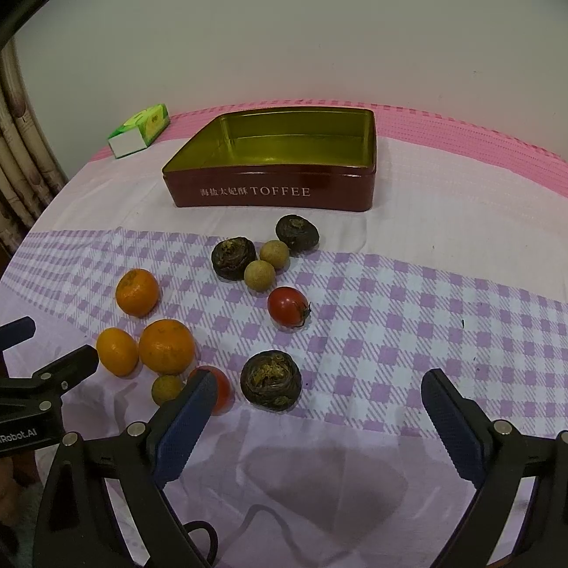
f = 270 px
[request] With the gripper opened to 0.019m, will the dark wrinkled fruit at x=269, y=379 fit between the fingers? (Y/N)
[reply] N.
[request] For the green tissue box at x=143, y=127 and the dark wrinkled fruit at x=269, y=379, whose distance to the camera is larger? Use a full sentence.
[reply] Between the green tissue box at x=143, y=127 and the dark wrinkled fruit at x=269, y=379, the more distant from the lens is the green tissue box.
